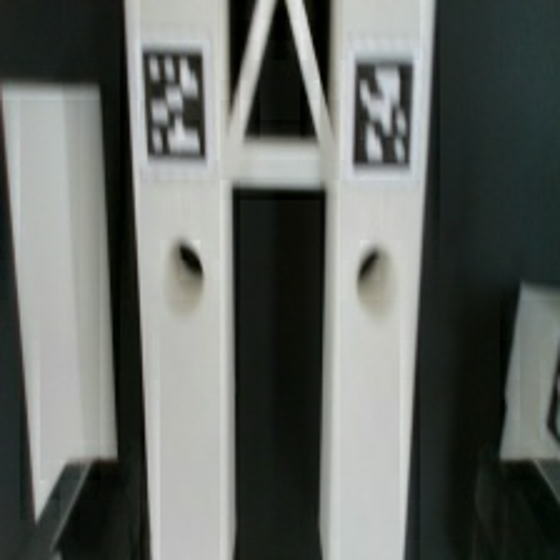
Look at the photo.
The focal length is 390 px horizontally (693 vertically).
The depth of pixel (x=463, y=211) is 168 millimeters.
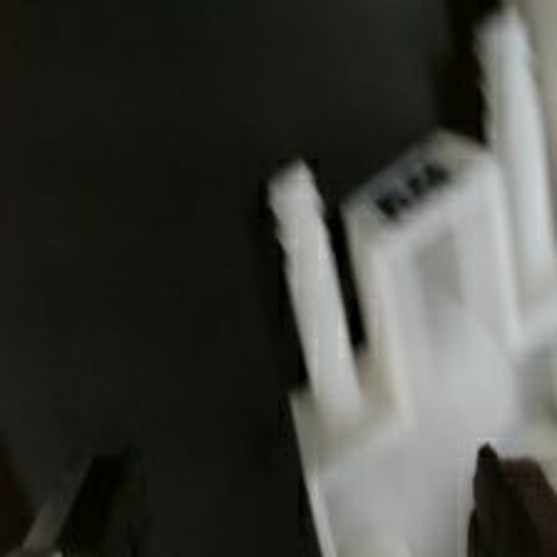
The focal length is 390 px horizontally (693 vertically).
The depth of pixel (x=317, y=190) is 140 millimeters.
